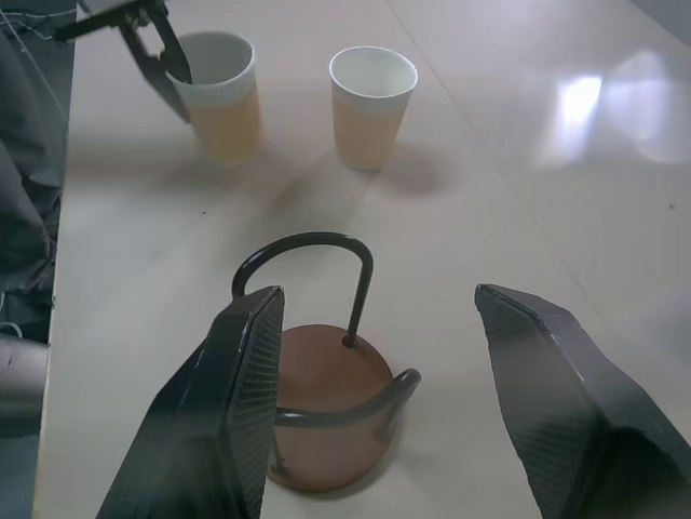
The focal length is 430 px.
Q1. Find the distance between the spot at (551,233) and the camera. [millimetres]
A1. approx. 373 millimetres

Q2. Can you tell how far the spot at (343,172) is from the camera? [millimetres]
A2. approx. 397 millimetres

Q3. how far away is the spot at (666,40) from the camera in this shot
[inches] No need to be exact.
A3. approx. 24 inches

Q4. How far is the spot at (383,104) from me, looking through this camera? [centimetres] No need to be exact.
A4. approx. 34 centimetres

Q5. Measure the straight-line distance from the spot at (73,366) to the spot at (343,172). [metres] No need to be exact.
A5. approx. 0.26 metres

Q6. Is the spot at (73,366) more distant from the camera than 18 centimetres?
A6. yes

